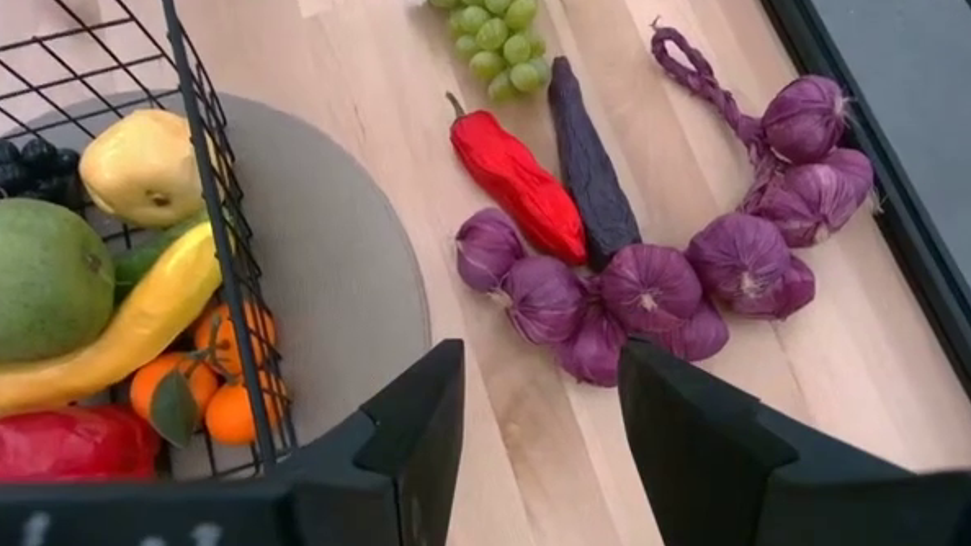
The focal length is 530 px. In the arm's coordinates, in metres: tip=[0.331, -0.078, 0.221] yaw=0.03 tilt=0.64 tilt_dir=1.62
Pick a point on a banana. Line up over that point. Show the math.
Banana: at (133, 334)
Going straight down, the gripper lands at: (522, 404)
Error right in the picture ~ -0.208 m
Error up in the picture ~ 0.032 m
Picture right, in the arm's axes = (cos(yaw), sin(yaw)) = (cos(0.03), sin(0.03)) = (1.000, 0.030)
Picture up, in the arm's axes = (-sin(yaw), cos(yaw)) = (-0.030, 1.000)
Move = error right * picture right + error up * picture up = -0.208 * (1.000, 0.030) + 0.032 * (-0.030, 1.000) = (-0.209, 0.026) m
New position = tip + move = (0.331, -0.078) + (-0.209, 0.026) = (0.122, -0.052) m
Distance to move = sqrt((-0.209)**2 + 0.026**2) = 0.211 m
Lined up already (within 0.02 m)? 0.211 >= 0.02, so no
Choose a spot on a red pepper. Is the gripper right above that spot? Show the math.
Red pepper: at (514, 180)
Going straight down, the gripper lands at: (522, 404)
Error right in the picture ~ -0.005 m
Error up in the picture ~ 0.136 m
Picture right, in the arm's axes = (cos(yaw), sin(yaw)) = (cos(0.03), sin(0.03)) = (1.000, 0.030)
Picture up, in the arm's axes = (-sin(yaw), cos(yaw)) = (-0.030, 1.000)
Move = error right * picture right + error up * picture up = -0.005 * (1.000, 0.030) + 0.136 * (-0.030, 1.000) = (-0.009, 0.136) m
New position = tip + move = (0.331, -0.078) + (-0.009, 0.136) = (0.322, 0.058) m
Distance to move = sqrt((-0.009)**2 + 0.136**2) = 0.136 m
Lined up (within 0.02 m)? 0.136 >= 0.02, so no
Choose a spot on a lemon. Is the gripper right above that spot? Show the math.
Lemon: at (141, 165)
Going straight down, the gripper lands at: (522, 404)
Error right in the picture ~ -0.214 m
Error up in the picture ~ 0.126 m
Picture right, in the arm's axes = (cos(yaw), sin(yaw)) = (cos(0.03), sin(0.03)) = (1.000, 0.030)
Picture up, in the arm's axes = (-sin(yaw), cos(yaw)) = (-0.030, 1.000)
Move = error right * picture right + error up * picture up = -0.214 * (1.000, 0.030) + 0.126 * (-0.030, 1.000) = (-0.218, 0.120) m
New position = tip + move = (0.331, -0.078) + (-0.218, 0.120) = (0.113, 0.042) m
Distance to move = sqrt((-0.218)**2 + 0.120**2) = 0.249 m
Lined up (within 0.02 m)? 0.249 >= 0.02, so no
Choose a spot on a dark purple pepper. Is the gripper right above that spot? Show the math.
Dark purple pepper: at (590, 165)
Going straight down, the gripper lands at: (522, 404)
Error right in the picture ~ 0.044 m
Error up in the picture ~ 0.146 m
Picture right, in the arm's axes = (cos(yaw), sin(yaw)) = (cos(0.03), sin(0.03)) = (1.000, 0.030)
Picture up, in the arm's axes = (-sin(yaw), cos(yaw)) = (-0.030, 1.000)
Move = error right * picture right + error up * picture up = 0.044 * (1.000, 0.030) + 0.146 * (-0.030, 1.000) = (0.040, 0.147) m
New position = tip + move = (0.331, -0.078) + (0.040, 0.147) = (0.371, 0.069) m
Distance to move = sqrt(0.040**2 + 0.147**2) = 0.152 m
Lined up (within 0.02 m)? 0.152 >= 0.02, so no
